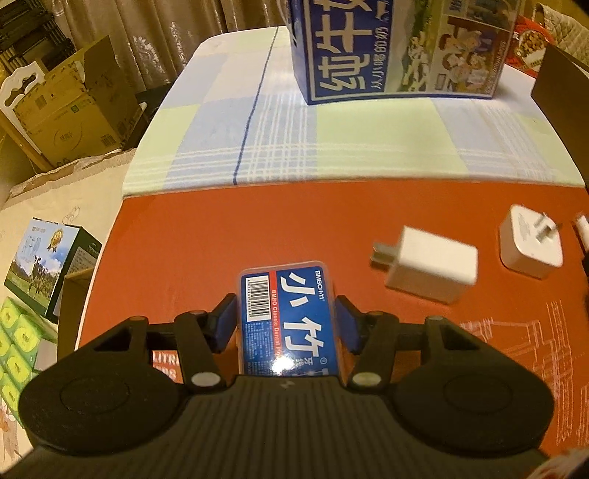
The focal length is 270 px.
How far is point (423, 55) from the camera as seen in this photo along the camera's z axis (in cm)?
22.9

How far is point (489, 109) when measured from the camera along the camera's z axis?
26.6cm

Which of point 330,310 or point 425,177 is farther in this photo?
point 425,177

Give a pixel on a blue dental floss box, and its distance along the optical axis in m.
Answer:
(289,321), 0.130 m

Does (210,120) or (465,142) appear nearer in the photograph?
(465,142)

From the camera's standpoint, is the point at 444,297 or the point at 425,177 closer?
the point at 444,297

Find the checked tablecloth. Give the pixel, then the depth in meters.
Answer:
(331, 140), 0.252 meters

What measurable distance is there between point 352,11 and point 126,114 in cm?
98.6

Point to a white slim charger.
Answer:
(429, 264)

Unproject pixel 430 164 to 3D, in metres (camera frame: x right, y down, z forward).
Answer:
(0.134, -0.065, 0.225)

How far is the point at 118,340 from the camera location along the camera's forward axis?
76mm

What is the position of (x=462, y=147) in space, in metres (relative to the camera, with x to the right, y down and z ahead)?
(0.183, -0.090, 0.233)

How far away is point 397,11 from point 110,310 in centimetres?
37.5

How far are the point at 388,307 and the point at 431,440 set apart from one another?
13.7 centimetres

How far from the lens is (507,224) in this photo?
0.169 meters

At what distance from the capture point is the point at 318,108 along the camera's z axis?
0.922ft

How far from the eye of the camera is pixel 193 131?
28.6cm

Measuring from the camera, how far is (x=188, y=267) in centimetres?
20.0

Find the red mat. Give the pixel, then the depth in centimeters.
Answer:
(221, 240), 21.0 centimeters

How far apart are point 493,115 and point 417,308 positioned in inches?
11.47

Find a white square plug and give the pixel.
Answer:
(530, 249)

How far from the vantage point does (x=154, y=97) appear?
1239 millimetres

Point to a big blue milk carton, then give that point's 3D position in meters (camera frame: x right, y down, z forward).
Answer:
(398, 48), at (0.117, -0.195, 0.223)
